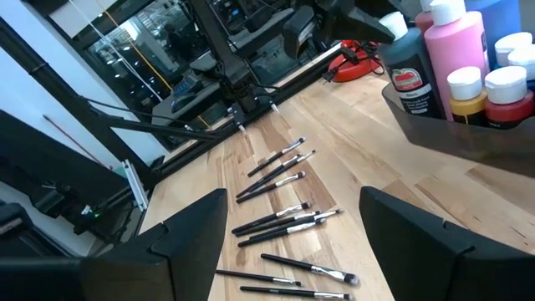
Operator: Suppose the picture is rotated 270 degrees counterclockwise. Is the pink bottle at x=456, y=41 then in the top or bottom half?
Robot: bottom
Operator: Which way, right or left, would I slide the gripper in a photo edit to move it away from the white cap at x=506, y=84?
Robot: left
Operator: Which side border of the image, right or left, has less space between it and the pink bottle at x=456, y=41?
Robot: right
Operator: If the next step is grabbing the white cap at x=506, y=84, which way, left or right in the camera image, should the gripper head?
Robot: right
